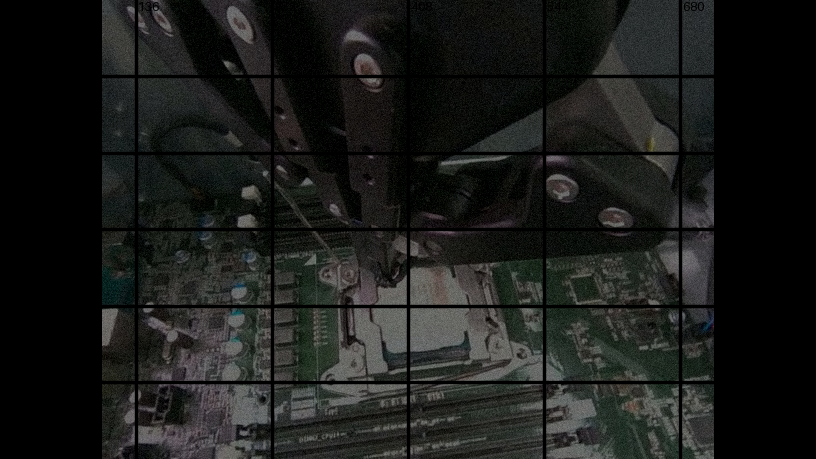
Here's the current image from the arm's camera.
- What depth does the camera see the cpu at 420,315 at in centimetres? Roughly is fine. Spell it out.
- nineteen centimetres
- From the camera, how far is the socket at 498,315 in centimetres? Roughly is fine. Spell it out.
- nineteen centimetres
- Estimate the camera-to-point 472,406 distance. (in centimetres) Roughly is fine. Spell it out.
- eighteen centimetres
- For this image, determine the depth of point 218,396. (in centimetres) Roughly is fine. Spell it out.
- eighteen centimetres
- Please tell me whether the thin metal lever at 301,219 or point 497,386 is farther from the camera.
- the thin metal lever at 301,219
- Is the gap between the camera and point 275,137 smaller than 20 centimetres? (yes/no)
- yes
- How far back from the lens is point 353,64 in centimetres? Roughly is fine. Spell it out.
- six centimetres
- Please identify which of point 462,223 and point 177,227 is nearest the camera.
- point 462,223
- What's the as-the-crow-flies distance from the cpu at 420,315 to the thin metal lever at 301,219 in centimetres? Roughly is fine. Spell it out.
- nine centimetres
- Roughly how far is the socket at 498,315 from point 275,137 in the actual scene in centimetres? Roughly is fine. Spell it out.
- fourteen centimetres
